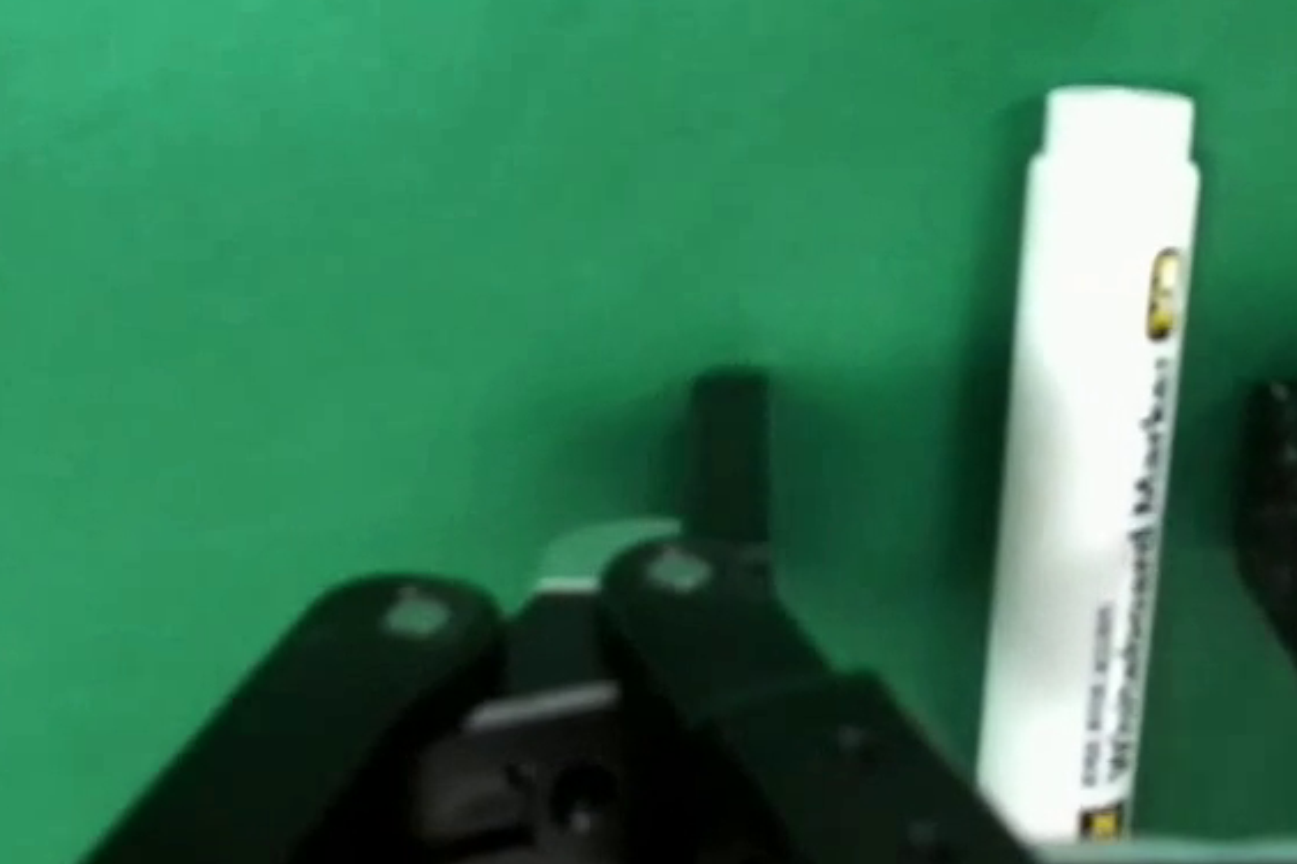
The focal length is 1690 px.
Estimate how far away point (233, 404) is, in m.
0.164
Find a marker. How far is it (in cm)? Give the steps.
Position in the image: (1093, 461)
Edge pixels: (1003, 458), (1168, 473)
Span in pixels = sqrt((1168 - 1003)^2 + (473 - 458)^2) = 166 px
Real span: about 1.5 cm
Depth = focal length * real span / span in pixels = 1690 * 1.5 / 166 = 15.3 cm
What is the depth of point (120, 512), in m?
0.166
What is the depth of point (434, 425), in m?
0.164
